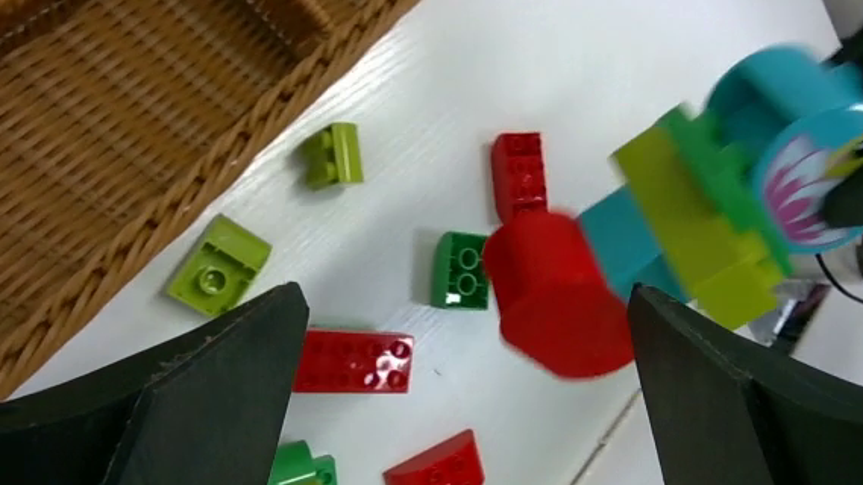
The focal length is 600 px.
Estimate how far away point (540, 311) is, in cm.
18.1
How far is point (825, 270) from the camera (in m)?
0.536
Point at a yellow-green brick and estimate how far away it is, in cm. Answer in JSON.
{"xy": [725, 269], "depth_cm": 15.9}
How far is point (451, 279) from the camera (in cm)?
36.9
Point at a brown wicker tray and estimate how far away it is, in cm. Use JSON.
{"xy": [170, 34], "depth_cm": 29.9}
